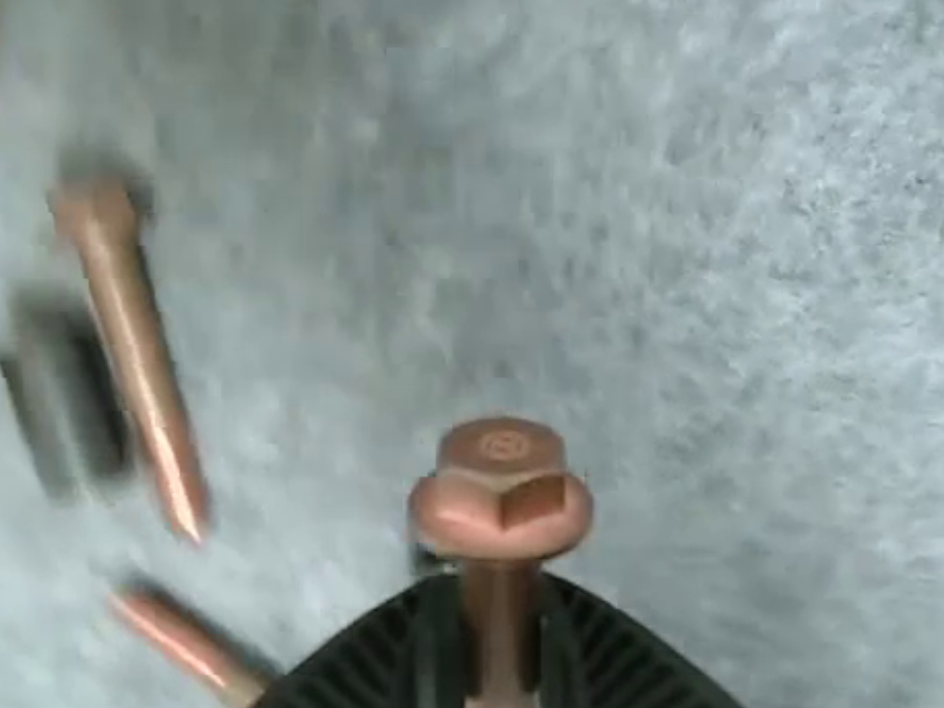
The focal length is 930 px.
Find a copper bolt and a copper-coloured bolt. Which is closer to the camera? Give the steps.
Copper bolt: pixel (93, 215), depth ≈ 17.2 cm
Copper-coloured bolt: pixel (164, 624), depth ≈ 20.4 cm
Comparison: 17.2 < 20.4
Closer to the camera: copper bolt
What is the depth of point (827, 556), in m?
0.198
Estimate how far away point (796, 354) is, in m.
0.186
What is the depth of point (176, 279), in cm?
18.9
